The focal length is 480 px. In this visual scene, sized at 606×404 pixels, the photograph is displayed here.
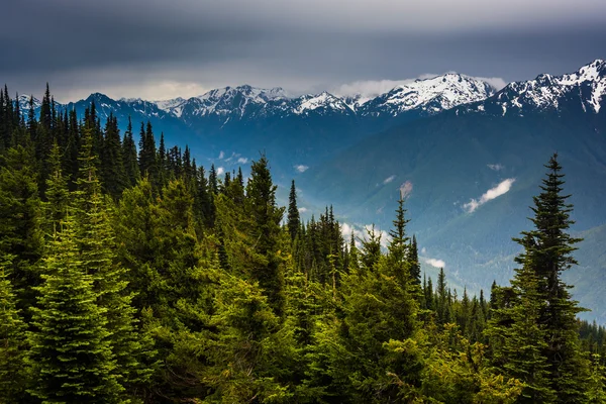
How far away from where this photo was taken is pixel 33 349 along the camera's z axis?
21.0 meters

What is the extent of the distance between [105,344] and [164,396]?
8771 millimetres

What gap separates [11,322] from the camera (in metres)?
22.3

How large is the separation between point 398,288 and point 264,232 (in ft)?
25.8

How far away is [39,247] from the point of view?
1238 inches

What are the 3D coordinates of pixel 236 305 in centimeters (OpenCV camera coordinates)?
(-341, 533, 2455)

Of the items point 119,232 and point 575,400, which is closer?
point 575,400

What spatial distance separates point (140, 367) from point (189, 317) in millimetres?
4454

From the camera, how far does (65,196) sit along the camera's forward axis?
5347 cm

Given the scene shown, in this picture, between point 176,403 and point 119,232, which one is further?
point 119,232

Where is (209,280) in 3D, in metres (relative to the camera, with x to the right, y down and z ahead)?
(-6.61, 5.54, 33.69)

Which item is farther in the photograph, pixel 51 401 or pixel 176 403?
pixel 176 403

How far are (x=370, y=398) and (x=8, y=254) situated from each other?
24.1m

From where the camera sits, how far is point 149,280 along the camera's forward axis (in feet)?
107

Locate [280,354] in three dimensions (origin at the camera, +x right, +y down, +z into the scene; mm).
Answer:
(-1266, 8466, 26531)

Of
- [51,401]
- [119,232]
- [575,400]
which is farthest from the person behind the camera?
[119,232]

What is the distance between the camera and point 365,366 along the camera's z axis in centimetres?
2619

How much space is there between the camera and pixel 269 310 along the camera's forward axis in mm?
24953

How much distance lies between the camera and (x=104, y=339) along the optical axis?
2458 cm

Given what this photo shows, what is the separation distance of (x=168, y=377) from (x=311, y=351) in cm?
907

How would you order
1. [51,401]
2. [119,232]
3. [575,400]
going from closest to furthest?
[51,401]
[575,400]
[119,232]

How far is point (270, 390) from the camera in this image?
2394 cm

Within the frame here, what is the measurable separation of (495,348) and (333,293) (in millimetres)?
11620
